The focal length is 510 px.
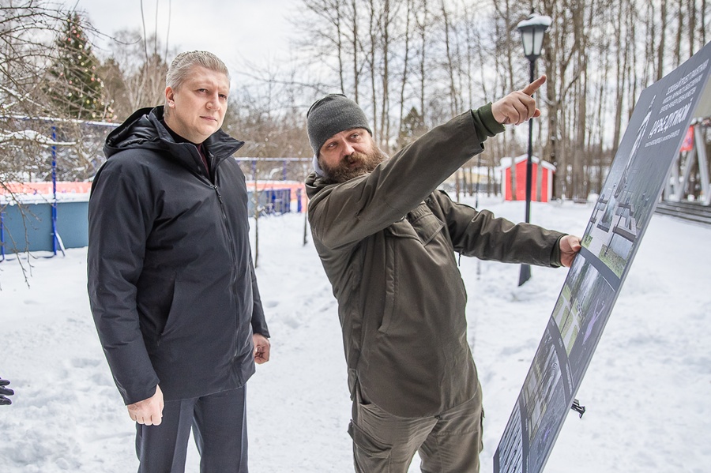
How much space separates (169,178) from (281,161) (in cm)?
1796

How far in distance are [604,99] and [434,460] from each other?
36.7 m

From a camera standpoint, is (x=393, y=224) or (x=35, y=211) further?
(x=35, y=211)

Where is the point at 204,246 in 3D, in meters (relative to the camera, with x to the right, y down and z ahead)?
(-0.61, 0.04, 2.07)

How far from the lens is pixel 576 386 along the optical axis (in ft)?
4.41

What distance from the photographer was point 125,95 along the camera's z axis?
15312mm

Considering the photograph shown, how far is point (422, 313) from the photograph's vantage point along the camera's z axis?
6.45 ft

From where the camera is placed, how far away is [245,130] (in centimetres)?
1120

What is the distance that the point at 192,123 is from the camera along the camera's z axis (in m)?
2.14

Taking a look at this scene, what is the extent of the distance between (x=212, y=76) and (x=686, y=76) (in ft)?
5.55

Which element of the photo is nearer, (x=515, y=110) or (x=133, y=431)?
(x=515, y=110)

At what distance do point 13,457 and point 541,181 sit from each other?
2135 centimetres

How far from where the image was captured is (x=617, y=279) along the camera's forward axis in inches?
52.0

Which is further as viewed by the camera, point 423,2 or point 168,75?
point 423,2

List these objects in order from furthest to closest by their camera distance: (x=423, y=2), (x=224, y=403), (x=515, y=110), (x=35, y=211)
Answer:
(x=423, y=2) → (x=35, y=211) → (x=224, y=403) → (x=515, y=110)

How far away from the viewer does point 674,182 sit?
23188 millimetres

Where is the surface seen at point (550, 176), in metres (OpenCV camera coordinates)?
(8.45, -2.61, 22.19)

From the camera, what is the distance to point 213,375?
217cm

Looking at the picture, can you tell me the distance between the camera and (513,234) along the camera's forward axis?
2.21 meters

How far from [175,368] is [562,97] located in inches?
856

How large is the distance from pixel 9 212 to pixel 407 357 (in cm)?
1013

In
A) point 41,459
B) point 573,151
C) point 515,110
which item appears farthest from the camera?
point 573,151

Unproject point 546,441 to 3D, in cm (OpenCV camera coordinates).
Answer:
(56, 60, 150)
